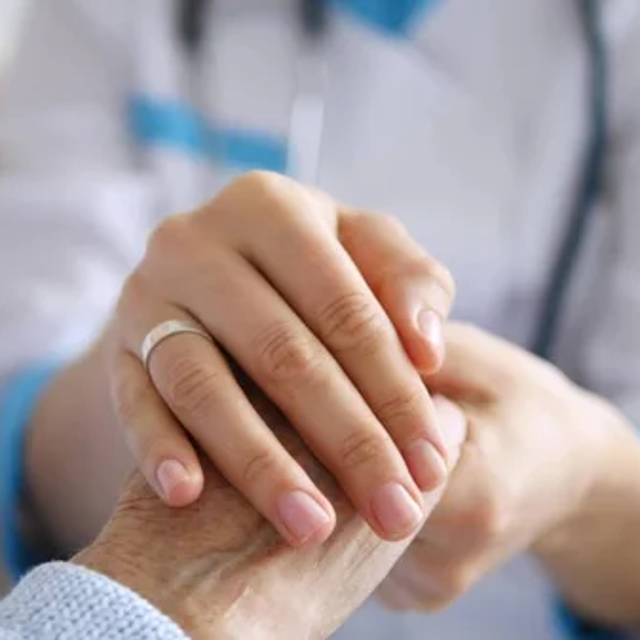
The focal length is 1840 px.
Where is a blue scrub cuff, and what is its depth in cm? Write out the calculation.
Pixel: (14, 460)
Endpoints: (10, 576), (25, 369)
Size in the image = √((25 - 10)² + (576 - 369)²) = 208 px
True size ≈ 7.4 cm
Depth = focal length × true size / size in the image = 1840 × 7.4 / 208 = 65.5 cm
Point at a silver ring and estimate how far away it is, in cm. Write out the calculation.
Pixel: (169, 333)
Endpoints: (141, 346), (206, 329)
Size in the image = √((206 - 141)² + (346 - 329)²) = 67 px
True size ≈ 1.8 cm
Depth = focal length × true size / size in the image = 1840 × 1.8 / 67 = 49.4 cm
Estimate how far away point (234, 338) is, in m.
0.495
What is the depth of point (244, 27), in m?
0.729
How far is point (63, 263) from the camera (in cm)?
70.9
